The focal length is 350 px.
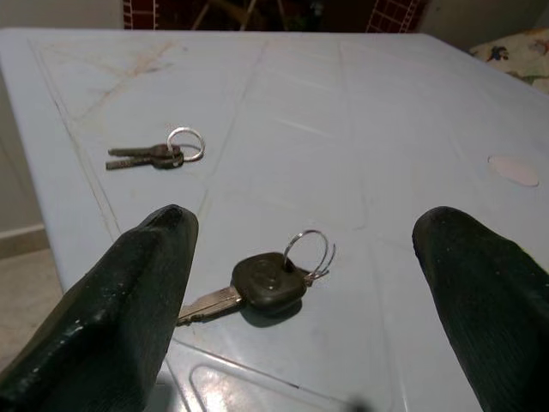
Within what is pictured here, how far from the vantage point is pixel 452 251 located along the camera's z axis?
0.08m

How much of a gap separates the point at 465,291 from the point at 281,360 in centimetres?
9.9

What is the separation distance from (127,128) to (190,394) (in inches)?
7.75

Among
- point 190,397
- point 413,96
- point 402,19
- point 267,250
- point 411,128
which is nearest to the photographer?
point 190,397

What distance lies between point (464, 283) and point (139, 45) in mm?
413

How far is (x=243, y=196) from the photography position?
22.9cm

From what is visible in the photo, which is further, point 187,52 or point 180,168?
point 187,52

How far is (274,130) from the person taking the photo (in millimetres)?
302

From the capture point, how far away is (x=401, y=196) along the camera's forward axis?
0.27 m

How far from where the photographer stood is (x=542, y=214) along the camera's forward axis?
29.7cm

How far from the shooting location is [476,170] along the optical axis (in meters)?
0.33

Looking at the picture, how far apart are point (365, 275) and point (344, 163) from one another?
0.12 metres

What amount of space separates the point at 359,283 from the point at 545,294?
5.35 inches

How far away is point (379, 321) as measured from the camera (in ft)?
0.58

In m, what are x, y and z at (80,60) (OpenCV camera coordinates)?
(-0.187, -0.133, 0.332)

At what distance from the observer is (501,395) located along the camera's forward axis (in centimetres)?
6.6

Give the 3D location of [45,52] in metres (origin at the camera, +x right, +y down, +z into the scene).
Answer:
(-0.218, -0.139, 0.328)

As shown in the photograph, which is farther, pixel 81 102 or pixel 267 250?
pixel 81 102

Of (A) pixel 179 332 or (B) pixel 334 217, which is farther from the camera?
(B) pixel 334 217

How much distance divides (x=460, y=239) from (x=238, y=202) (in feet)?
0.52

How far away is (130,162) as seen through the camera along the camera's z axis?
22.8cm

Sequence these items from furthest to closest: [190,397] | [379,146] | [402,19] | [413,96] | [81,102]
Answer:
[402,19] > [413,96] > [379,146] > [81,102] > [190,397]

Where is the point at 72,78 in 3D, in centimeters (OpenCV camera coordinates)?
(-17.7, -10.6, 30.2)
